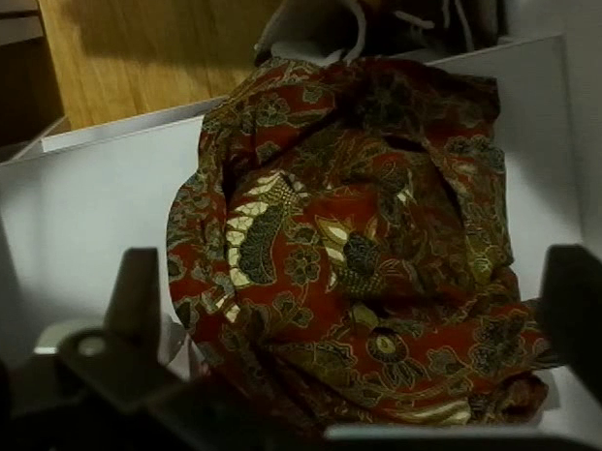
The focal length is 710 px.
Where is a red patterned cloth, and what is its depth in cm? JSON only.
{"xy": [354, 313], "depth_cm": 56.1}
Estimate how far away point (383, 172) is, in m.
0.675
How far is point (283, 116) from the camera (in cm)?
81.3
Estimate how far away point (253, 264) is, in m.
0.618
